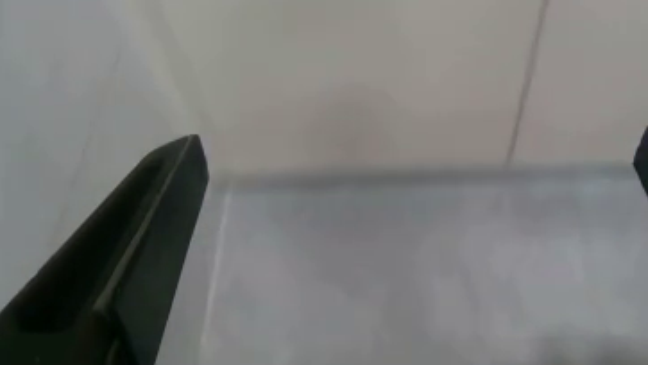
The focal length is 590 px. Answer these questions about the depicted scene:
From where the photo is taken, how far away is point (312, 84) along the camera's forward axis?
0.669 m

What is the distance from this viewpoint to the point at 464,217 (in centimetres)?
87.2

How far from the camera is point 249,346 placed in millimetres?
787

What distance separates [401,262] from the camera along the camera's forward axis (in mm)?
838

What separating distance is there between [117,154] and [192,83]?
129mm

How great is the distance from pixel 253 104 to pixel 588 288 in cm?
52.0

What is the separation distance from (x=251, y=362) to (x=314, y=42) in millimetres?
422

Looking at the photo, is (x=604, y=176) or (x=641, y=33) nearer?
(x=641, y=33)

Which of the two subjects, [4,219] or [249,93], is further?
[249,93]

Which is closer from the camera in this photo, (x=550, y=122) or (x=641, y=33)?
(x=641, y=33)

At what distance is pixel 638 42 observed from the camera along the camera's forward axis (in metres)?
0.603

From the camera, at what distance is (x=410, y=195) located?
0.901 m

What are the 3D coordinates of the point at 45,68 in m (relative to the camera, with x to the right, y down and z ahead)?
(-0.218, -0.090, 0.484)

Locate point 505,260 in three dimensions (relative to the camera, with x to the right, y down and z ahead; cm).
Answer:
(26.3, 11.1, 82.7)

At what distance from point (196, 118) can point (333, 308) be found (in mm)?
311

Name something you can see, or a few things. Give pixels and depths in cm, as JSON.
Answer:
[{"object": "floor", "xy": [419, 315], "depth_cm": 79.2}]

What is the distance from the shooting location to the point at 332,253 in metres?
0.852

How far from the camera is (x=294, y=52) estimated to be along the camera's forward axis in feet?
2.059
